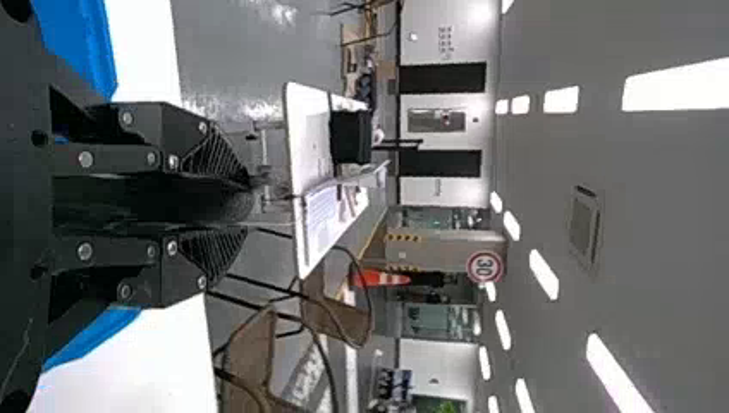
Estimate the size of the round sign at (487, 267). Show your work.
Physical size ≈ 48.7 cm
Endpoints: (466, 267), (502, 267)
Size in the image = 502 − 466 = 36 px
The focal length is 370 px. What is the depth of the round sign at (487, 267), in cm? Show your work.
Depth = focal length × physical size ÷ size in the image = 370 × 48.7 ÷ 36 = 500.5 cm
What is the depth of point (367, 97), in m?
5.216
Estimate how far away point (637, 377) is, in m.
2.908
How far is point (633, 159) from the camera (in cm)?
299.5
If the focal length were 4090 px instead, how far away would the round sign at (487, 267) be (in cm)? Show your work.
Depth = focal length × physical size ÷ size in the image = 4090 × 48.7 ÷ 36 = 5532.9 cm
